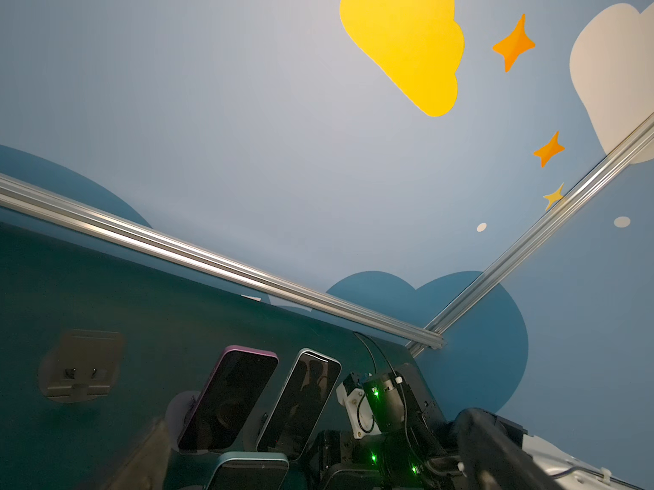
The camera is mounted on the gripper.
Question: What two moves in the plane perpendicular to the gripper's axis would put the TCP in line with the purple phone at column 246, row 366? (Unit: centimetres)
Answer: 7.1 cm to the left, 15.3 cm down.

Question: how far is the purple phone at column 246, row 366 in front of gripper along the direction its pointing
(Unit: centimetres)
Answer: Roughly 17.9 cm.

